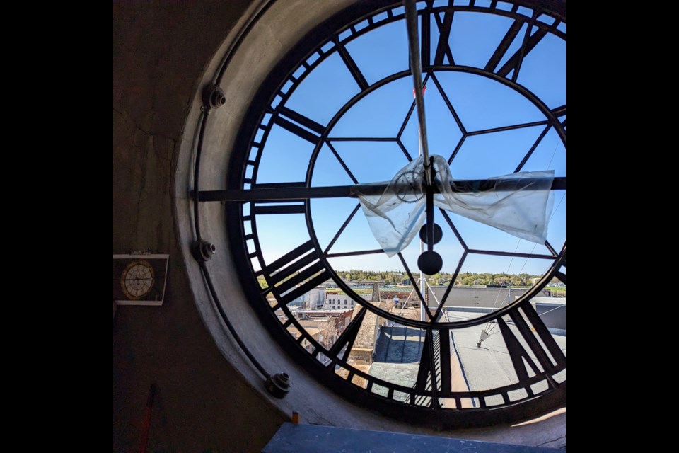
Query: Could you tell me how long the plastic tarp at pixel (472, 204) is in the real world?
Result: The longest side of the plastic tarp at pixel (472, 204) is approximately 1.16 m.
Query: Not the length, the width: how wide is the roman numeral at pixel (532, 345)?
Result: For the roman numeral at pixel (532, 345), the width is 0.31 m.
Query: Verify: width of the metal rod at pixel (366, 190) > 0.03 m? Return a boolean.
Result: True
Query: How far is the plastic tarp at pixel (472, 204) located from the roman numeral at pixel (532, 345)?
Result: distance from the plastic tarp at pixel (472, 204) to the roman numeral at pixel (532, 345) is roughly 1.09 m
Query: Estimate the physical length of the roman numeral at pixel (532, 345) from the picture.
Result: The span of the roman numeral at pixel (532, 345) along its longest direction is 0.57 m.
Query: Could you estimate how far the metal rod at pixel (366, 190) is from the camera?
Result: Along the camera's viewing axis, the metal rod at pixel (366, 190) is 2.66 m out.
